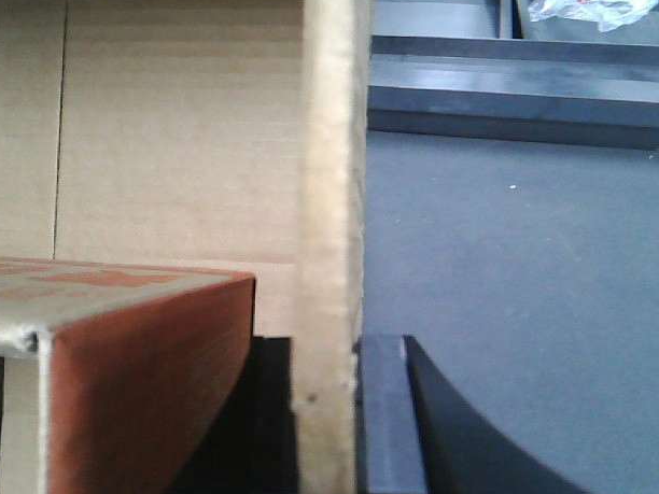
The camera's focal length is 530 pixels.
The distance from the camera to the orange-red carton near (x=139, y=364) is 0.13 metres.
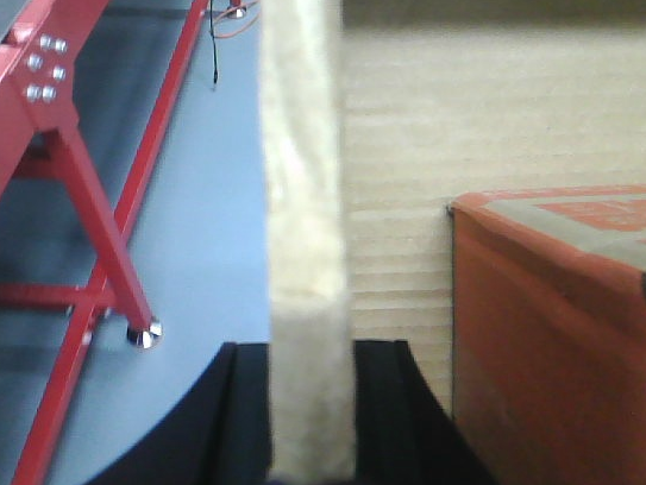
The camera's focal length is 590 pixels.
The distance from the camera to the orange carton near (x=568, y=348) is 0.16 metres.
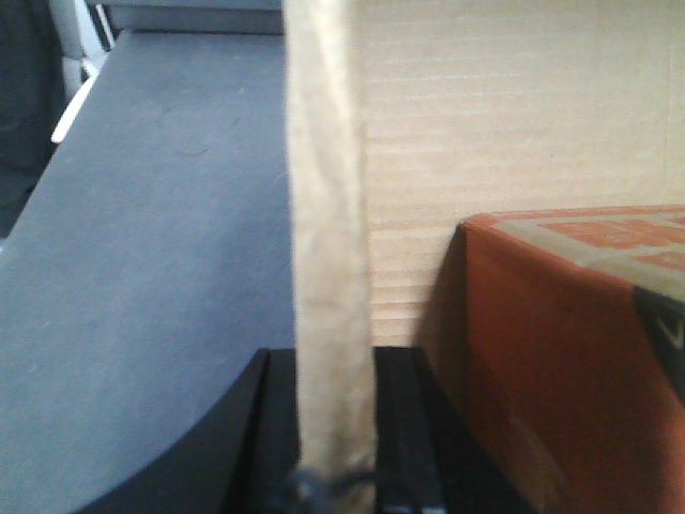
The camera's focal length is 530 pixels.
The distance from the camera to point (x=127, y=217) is 0.62 metres.
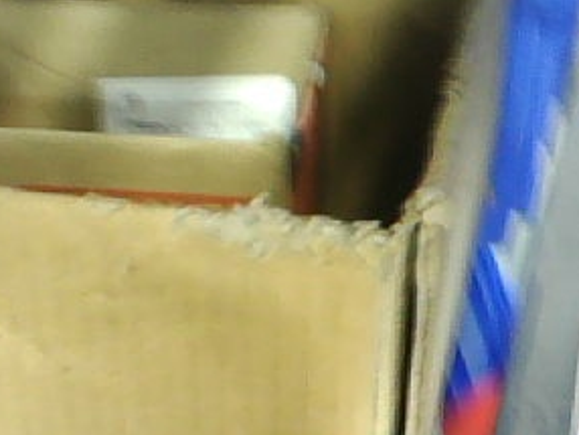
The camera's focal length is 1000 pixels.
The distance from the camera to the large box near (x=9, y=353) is 0.26 metres.
